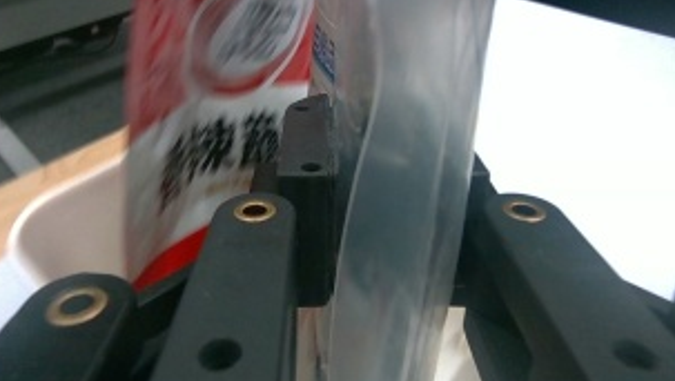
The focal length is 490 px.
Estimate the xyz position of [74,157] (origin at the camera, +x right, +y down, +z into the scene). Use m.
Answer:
(-0.212, -0.027, 0.386)

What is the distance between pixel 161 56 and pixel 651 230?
0.318 m

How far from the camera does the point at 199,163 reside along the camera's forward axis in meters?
0.197

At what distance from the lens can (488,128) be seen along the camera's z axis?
0.402m

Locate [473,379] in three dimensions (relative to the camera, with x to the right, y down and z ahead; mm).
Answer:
(63, 88, 231)

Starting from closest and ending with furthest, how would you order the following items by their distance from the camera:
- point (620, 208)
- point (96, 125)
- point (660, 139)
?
1. point (620, 208)
2. point (660, 139)
3. point (96, 125)

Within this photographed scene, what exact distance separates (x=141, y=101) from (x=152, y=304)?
3.40 inches

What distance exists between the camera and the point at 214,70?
181 millimetres

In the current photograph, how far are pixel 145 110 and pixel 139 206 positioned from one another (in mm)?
31

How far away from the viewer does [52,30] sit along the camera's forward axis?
151.7 cm

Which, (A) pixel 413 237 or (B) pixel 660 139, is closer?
(A) pixel 413 237

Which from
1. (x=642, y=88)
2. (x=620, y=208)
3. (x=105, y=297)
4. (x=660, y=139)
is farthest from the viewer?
(x=642, y=88)

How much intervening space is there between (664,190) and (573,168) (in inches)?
2.45

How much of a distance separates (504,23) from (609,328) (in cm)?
58.8

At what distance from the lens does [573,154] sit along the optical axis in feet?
1.237

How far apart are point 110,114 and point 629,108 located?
1550 mm

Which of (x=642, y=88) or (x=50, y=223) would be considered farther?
(x=642, y=88)

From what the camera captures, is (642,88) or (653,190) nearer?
(653,190)

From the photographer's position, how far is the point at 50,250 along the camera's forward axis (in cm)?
18.8

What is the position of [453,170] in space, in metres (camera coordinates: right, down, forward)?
(0.018, -0.003, 0.077)

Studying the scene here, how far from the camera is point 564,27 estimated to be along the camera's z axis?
56.8 centimetres

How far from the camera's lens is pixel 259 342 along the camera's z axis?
0.054 m

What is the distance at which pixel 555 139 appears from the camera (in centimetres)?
39.2
